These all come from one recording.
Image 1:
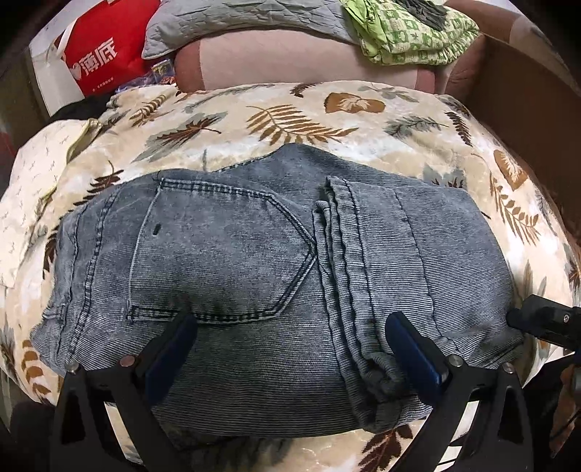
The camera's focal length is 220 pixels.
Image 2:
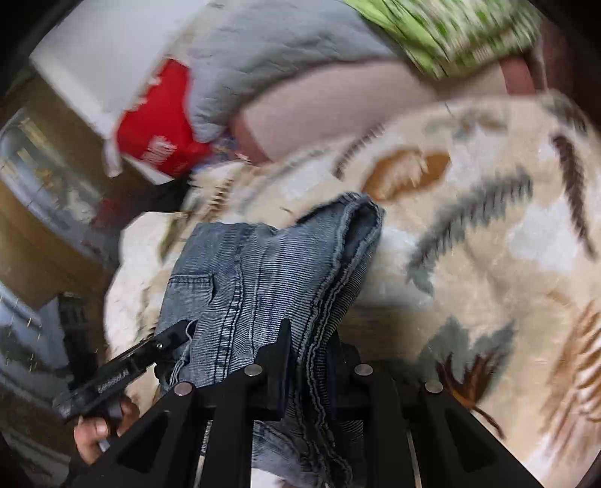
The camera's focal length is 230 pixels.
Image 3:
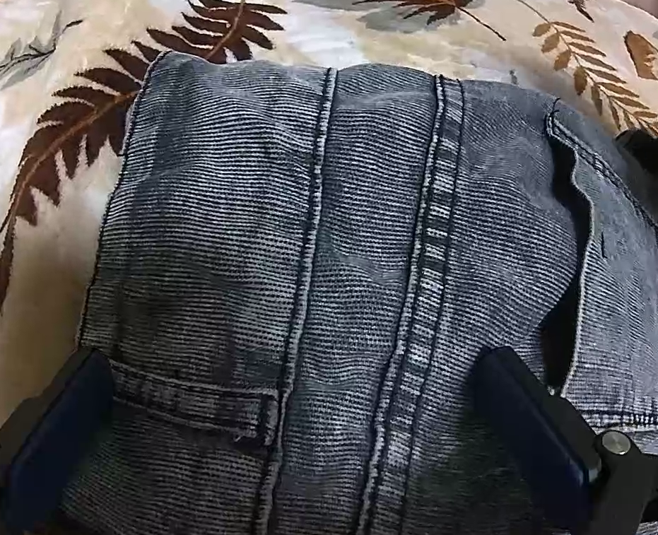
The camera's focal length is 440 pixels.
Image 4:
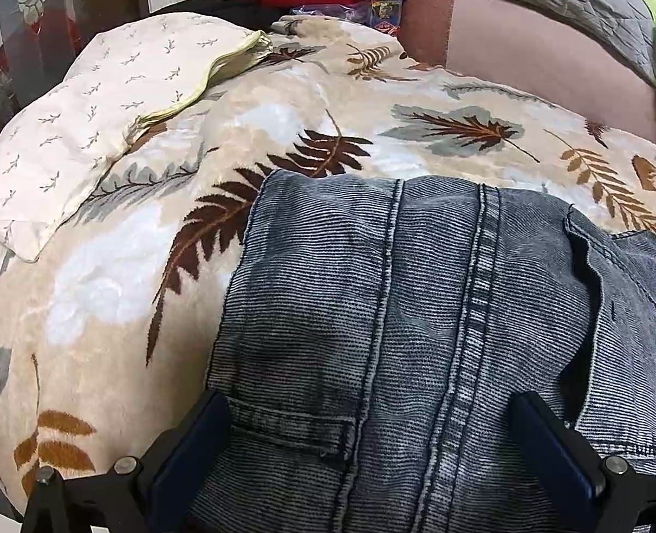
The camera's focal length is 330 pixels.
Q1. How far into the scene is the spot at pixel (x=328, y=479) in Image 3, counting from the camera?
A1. 85 mm

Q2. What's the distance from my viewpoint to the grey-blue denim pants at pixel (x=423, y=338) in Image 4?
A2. 99 mm

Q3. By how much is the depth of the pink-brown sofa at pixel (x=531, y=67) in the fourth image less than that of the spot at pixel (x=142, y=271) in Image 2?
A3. 113 mm

